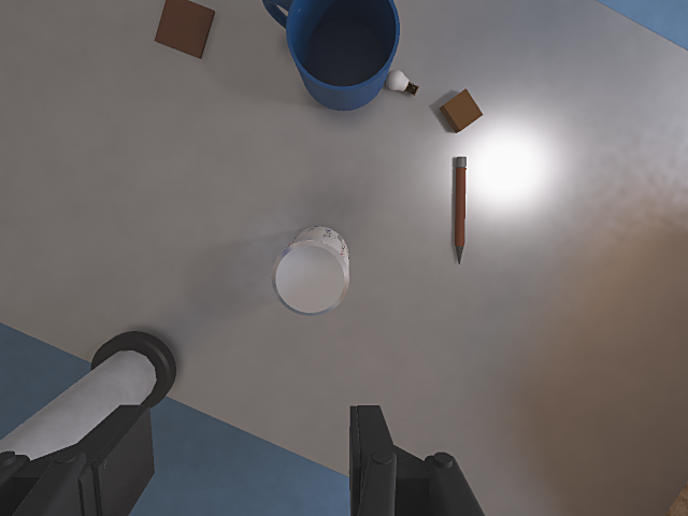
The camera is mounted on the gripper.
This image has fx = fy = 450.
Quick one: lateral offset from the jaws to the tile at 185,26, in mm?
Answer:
left: 127
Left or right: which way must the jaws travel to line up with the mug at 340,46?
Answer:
right
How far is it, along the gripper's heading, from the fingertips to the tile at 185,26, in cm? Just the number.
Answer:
36.2
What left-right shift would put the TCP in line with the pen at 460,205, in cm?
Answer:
right: 15.7
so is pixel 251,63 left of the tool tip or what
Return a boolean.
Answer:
True
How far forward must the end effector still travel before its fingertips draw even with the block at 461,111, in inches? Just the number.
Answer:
13.4
